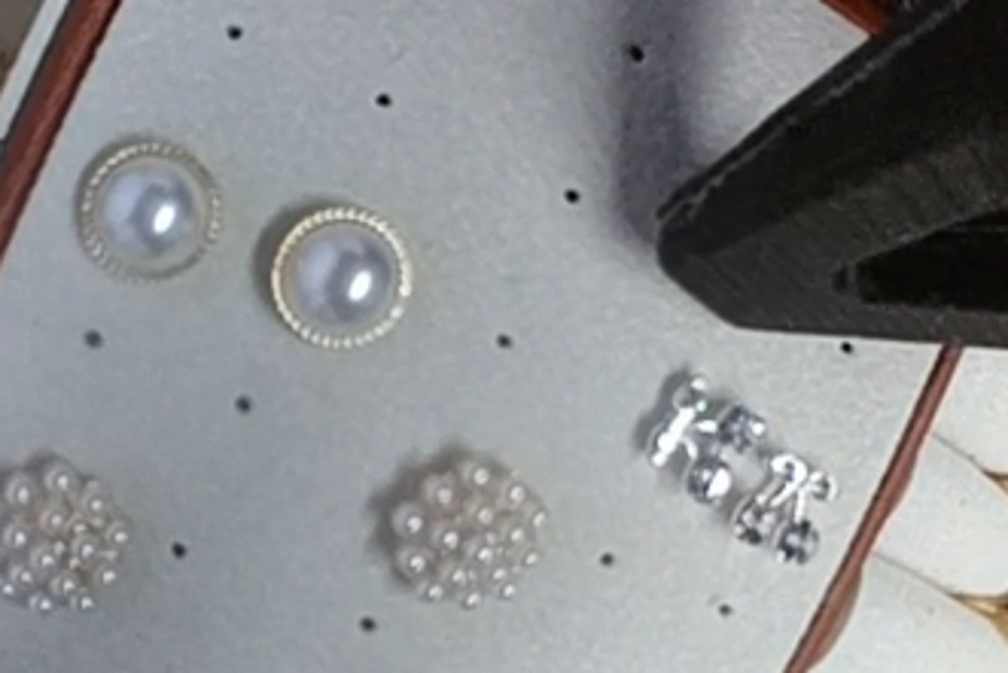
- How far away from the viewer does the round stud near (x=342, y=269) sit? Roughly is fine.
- approx. 0.09 meters
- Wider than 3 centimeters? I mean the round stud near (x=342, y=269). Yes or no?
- no
